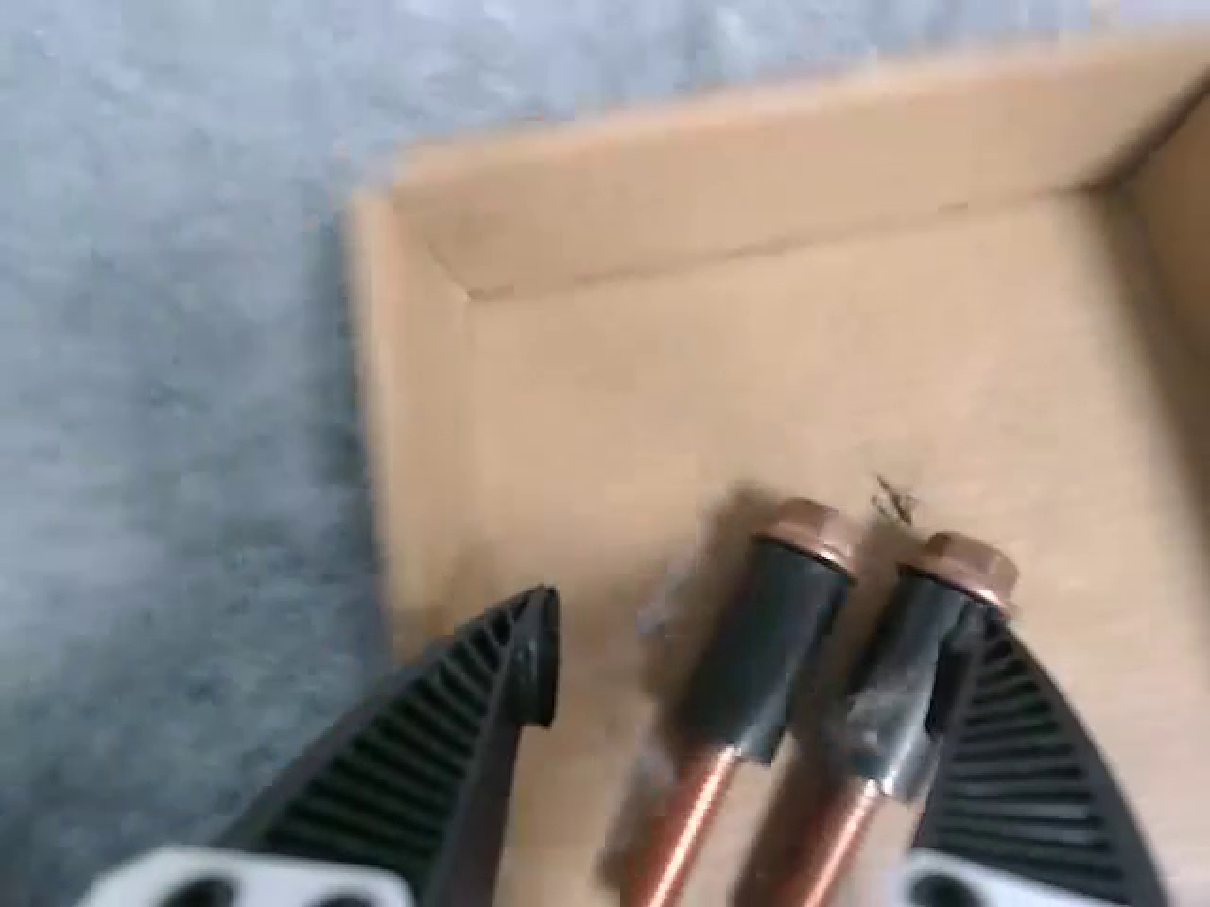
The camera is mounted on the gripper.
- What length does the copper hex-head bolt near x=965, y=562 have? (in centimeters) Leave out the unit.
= 1.6
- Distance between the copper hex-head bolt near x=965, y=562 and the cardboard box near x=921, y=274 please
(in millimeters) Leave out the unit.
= 64
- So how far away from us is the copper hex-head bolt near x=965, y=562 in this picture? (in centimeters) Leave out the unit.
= 14.3
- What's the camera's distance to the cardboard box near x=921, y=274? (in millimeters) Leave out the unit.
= 176
